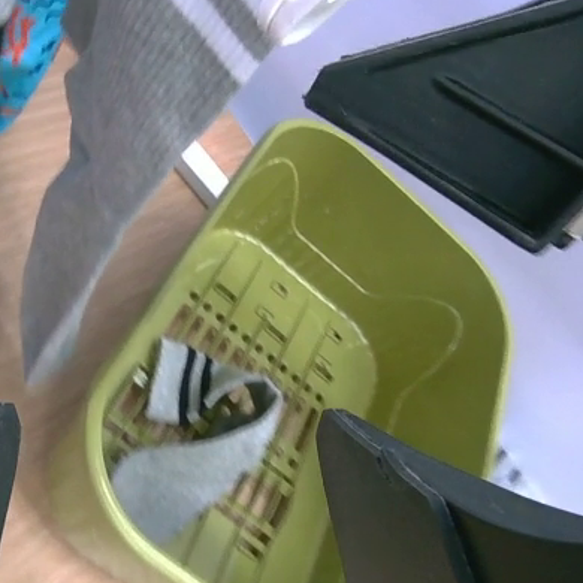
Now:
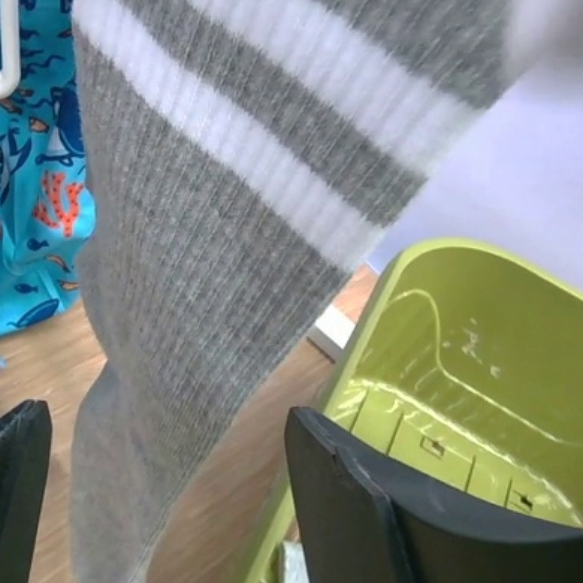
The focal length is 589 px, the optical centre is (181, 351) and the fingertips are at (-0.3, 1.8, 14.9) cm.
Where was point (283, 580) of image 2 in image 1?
[158, 362]
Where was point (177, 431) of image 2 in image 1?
[136, 179]
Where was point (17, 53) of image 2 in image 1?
out of view
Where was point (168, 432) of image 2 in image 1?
[130, 181]
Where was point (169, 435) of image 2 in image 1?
[130, 183]
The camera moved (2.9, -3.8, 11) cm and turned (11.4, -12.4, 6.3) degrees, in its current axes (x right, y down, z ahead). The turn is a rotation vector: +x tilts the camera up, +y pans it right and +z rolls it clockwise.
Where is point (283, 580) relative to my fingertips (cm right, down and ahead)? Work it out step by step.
In image 1: (158, 362)
Lens distortion: small
With the camera's turn undone = (158, 362) rotated by (-11.4, 12.4, -6.3) degrees = (296, 478)
Parallax in y = 478 - 580 = -102 px
Pixels from centre = 478 - 351 = 127 px
Depth = (focal length * move down - pixels from centre * move ahead) / parallax = (589 * (-3.8) - 127 * 11) / (-102) = (-2238.2 - 1397) / (-102) = -3635.2 / (-102) = 35.6 cm
Right of the camera = (x - centre x) * depth / focal length = (283 - 181) * 35.6 / 589 = 6.2 cm
Down from the camera = (y - centre y) * depth / focal length = (580 - 351) * 35.6 / 589 = 13.8 cm
From the fingertips = (right, down, depth) - fingertips = (6.2, 13.8, 35.6) - (-0.3, 1.8, 14.9) = (6.5, 12.0, 20.7) cm
Would closing now pinch that exact spot? no
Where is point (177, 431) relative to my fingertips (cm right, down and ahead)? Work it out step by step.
In image 1: (136, 179)
Lens distortion: small
With the camera's turn undone = (136, 179) rotated by (-11.4, 12.4, -6.3) degrees = (252, 299)
Parallax in y = 299 - 431 = -132 px
Pixels from centre = 299 - 351 = -52 px
Depth = (focal length * move down - pixels from centre * move ahead) / parallax = (589 * (-3.8) - (-52) * 11) / (-132) = (-2238.2 - (-572)) / (-132) = -1666.2 / (-132) = 12.6 cm
Right of the camera = (x - centre x) * depth / focal length = (177 - 181) * 12.6 / 589 = -0.1 cm
Down from the camera = (y - centre y) * depth / focal length = (431 - 351) * 12.6 / 589 = 1.7 cm
From the fingertips = (right, down, depth) - fingertips = (-0.1, 1.7, 12.6) - (-0.3, 1.8, 14.9) = (0.2, -0.1, -2.3) cm
Would closing now pinch that exact spot? maybe
